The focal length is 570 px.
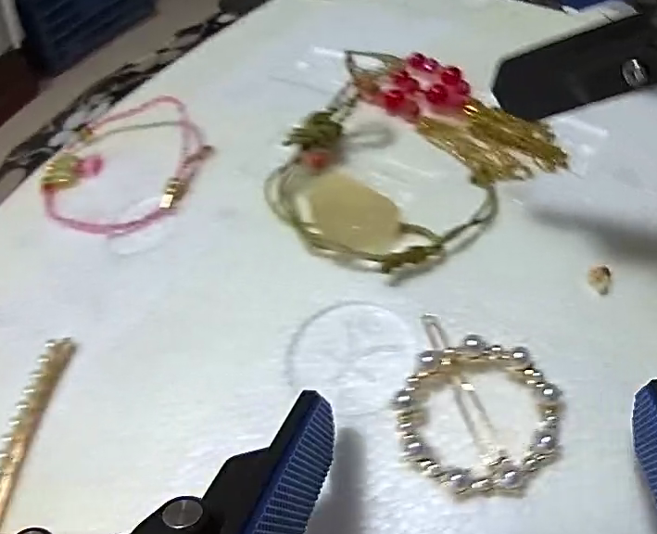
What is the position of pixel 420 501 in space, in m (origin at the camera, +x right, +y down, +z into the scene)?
(0.018, 0.053, 0.120)

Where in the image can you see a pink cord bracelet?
(124,171)

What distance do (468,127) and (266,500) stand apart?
153 mm

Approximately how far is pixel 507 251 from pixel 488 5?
0.567ft

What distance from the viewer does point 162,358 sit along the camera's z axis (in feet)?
0.523

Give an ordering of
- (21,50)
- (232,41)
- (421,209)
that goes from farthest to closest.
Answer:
(21,50) > (232,41) > (421,209)

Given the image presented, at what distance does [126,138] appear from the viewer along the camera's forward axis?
0.240 meters

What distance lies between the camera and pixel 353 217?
17.4cm

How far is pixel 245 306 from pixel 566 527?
10.4 cm

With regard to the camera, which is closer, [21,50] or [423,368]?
[423,368]

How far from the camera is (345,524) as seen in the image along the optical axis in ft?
0.395

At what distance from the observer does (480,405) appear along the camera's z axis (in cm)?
13.1

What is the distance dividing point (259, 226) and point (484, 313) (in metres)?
0.079

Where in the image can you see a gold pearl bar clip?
(26,431)

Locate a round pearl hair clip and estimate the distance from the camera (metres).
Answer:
(477, 419), 0.129 metres

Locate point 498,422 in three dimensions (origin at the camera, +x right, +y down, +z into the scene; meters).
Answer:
(0.039, 0.037, 0.127)

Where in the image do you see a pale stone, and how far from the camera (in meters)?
(352, 213), 0.175 meters

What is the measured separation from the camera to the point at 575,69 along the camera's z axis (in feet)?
0.364

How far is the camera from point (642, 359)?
12.8cm

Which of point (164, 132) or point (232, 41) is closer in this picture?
point (164, 132)

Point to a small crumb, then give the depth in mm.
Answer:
(600,278), 144 mm

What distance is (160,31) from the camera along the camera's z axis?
1626 mm
